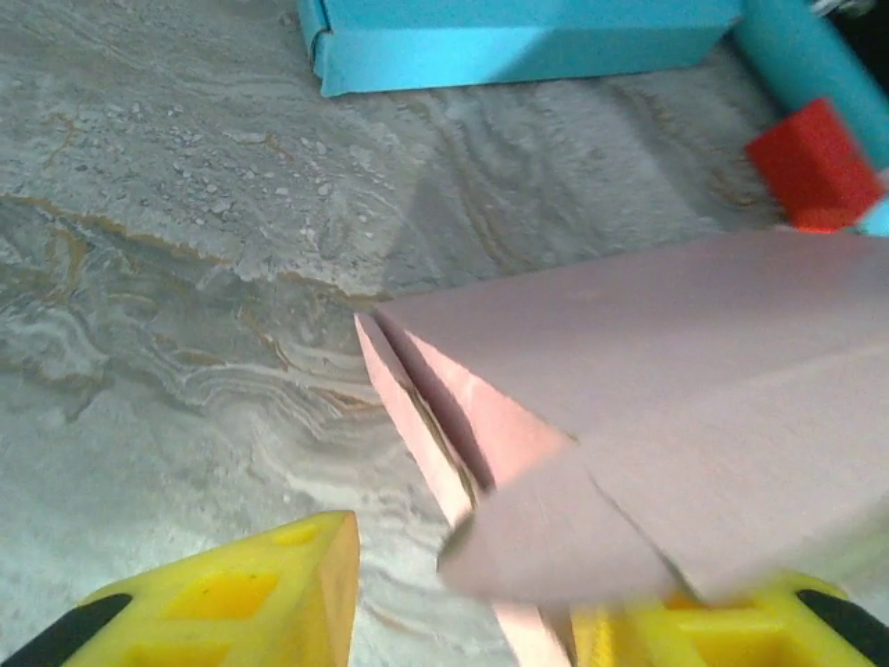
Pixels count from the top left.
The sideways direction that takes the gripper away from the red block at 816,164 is left.
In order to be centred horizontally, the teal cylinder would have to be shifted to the left.
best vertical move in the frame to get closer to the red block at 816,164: up
